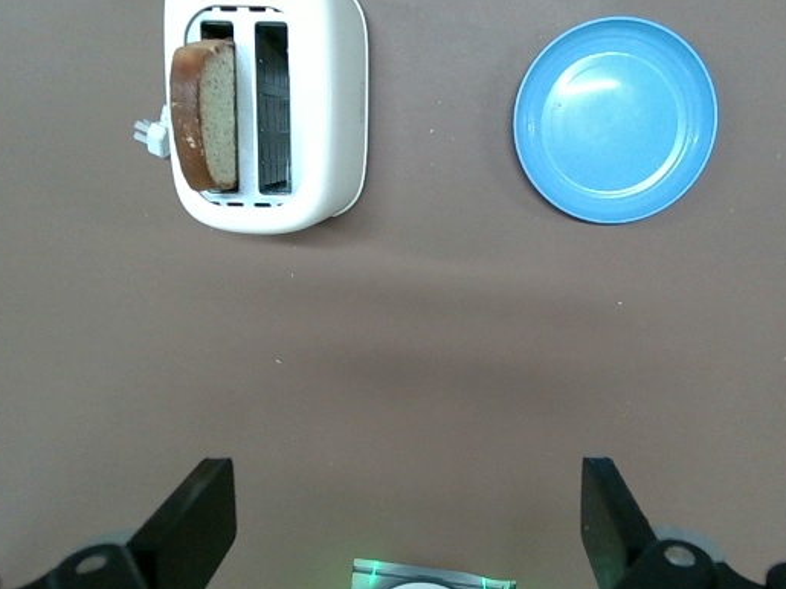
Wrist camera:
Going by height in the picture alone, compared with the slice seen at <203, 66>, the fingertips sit lower.
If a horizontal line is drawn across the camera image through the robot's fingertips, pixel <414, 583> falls below it.
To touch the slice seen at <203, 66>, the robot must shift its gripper 152 mm to the left, 162 mm up and 242 mm forward.
